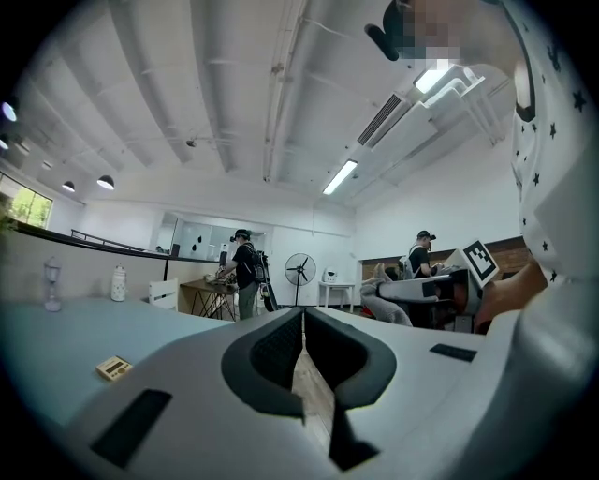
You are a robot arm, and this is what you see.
Say the depth of the surface at (246, 250). Use metres.
about 1.65 m
What depth does the camera see the surface at (334, 288) at (metres)?
about 3.48 m
Which of the surface at (195, 286) and the surface at (351, 164) is the camera farther from?
the surface at (351, 164)
If you stretched a string from the surface at (258, 157) straight to the surface at (408, 230), how long would it be (metres)?
about 3.76 m
